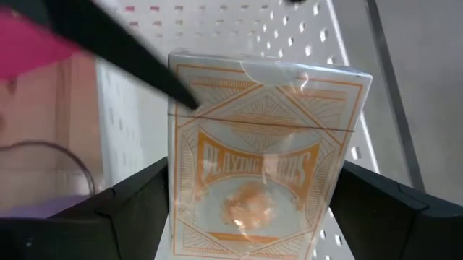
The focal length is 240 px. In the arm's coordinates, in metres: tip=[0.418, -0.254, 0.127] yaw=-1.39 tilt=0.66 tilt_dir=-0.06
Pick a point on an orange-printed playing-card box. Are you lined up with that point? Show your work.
Orange-printed playing-card box: pixel (257, 145)
Going straight down, the gripper lands at: (253, 169)
Error right in the image ~ -0.003 m
Error up in the image ~ 0.008 m
Image right, in the arm's axes = (cos(yaw), sin(yaw)) = (cos(-1.39), sin(-1.39)) = (0.180, -0.984)
Image up, in the arm's axes = (-sin(yaw), cos(yaw)) = (0.984, 0.180)
Move = error right * image right + error up * image up = -0.003 * (0.180, -0.984) + 0.008 * (0.984, 0.180) = (0.007, 0.004) m
New position = tip + move = (0.418, -0.254) + (0.007, 0.004) = (0.425, -0.250) m
Distance to move = sqrt(0.007**2 + 0.004**2) = 0.008 m
Lined up (within 0.02 m)? 0.008 < 0.02, so yes
